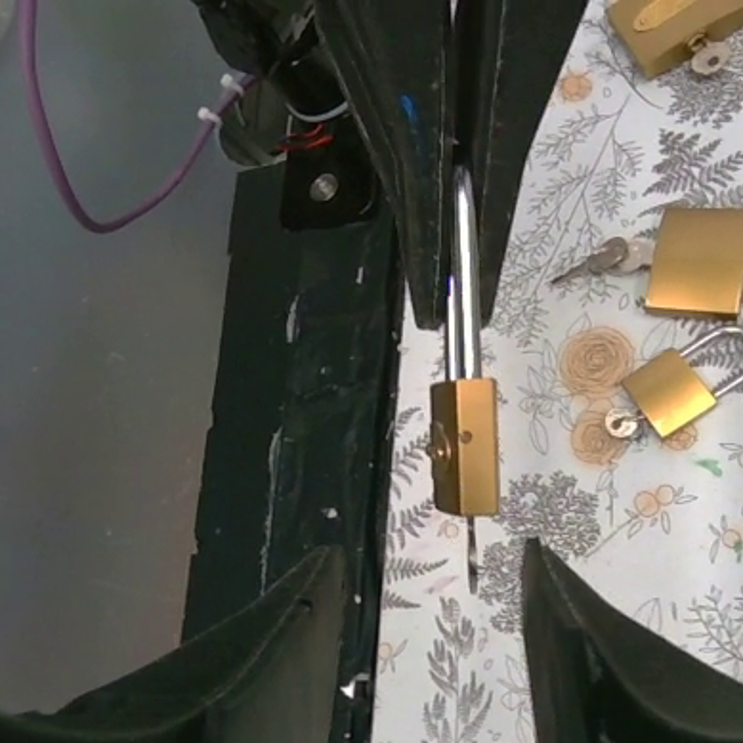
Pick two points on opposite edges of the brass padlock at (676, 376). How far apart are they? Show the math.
Actual size ≈ 3.7 cm
Opposite edges: (661, 353), (702, 415)
Apparent size = √((702 - 661)² + (415 - 353)²) = 74 px
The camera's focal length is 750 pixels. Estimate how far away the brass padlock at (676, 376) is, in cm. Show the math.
Depth = focal length · actual size / apparent size = 750 · 3.7 / 74 = 37.5 cm
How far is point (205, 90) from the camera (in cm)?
56.1
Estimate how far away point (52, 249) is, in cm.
58.5
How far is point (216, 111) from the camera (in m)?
0.544
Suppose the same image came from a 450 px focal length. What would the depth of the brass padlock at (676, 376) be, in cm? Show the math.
Depth = focal length · actual size / apparent size = 450 · 3.7 / 74 = 22.5 cm
